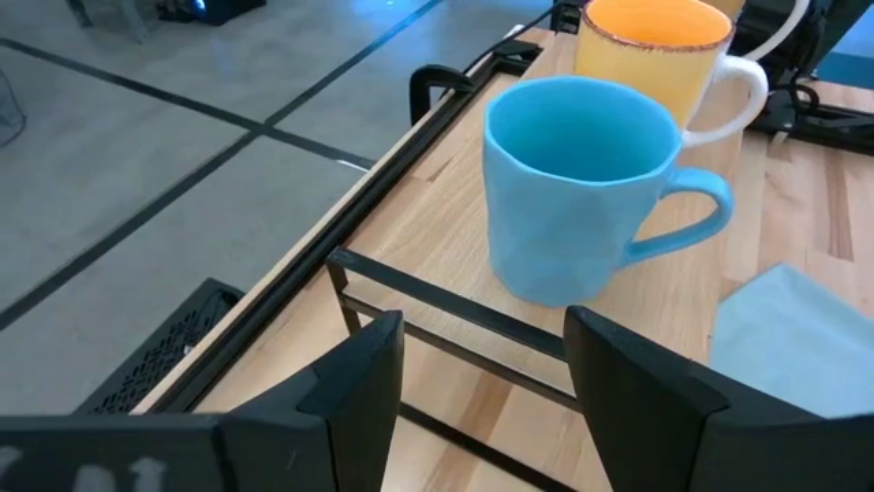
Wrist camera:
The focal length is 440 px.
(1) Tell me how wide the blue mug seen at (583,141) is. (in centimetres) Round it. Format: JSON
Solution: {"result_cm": 10}
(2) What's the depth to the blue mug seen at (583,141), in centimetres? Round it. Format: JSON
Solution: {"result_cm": 23}
